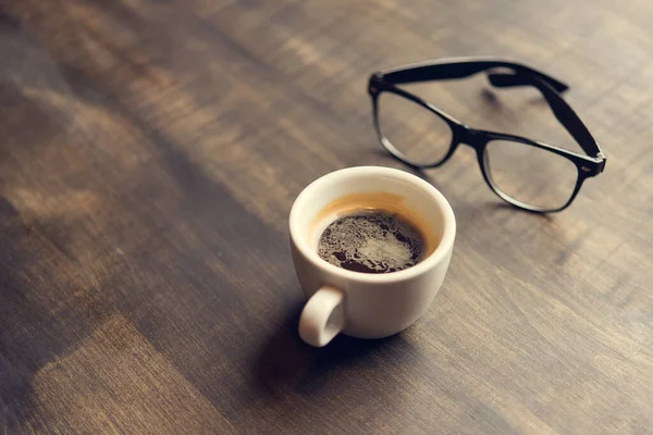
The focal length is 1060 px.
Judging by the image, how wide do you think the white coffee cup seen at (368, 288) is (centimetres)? 7.4
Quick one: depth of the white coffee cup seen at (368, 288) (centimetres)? 46.5
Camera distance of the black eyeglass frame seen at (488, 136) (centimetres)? 57.4
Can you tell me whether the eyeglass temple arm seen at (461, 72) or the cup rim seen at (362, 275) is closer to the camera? cup rim
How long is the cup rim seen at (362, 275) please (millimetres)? 73
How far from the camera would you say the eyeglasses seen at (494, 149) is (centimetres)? 59.7
